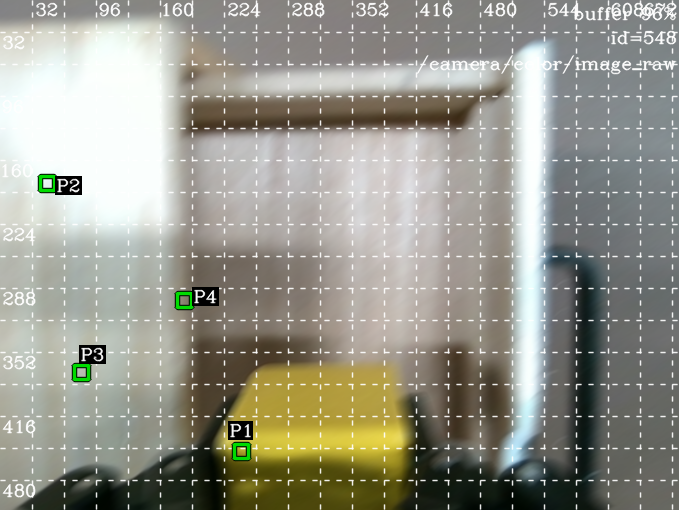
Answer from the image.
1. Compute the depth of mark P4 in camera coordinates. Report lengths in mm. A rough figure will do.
165
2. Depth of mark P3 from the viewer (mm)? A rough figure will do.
158
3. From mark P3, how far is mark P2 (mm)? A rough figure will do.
66
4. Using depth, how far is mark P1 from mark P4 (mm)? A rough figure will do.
67
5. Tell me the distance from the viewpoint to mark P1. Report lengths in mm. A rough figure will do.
114
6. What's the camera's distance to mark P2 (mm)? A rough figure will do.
159
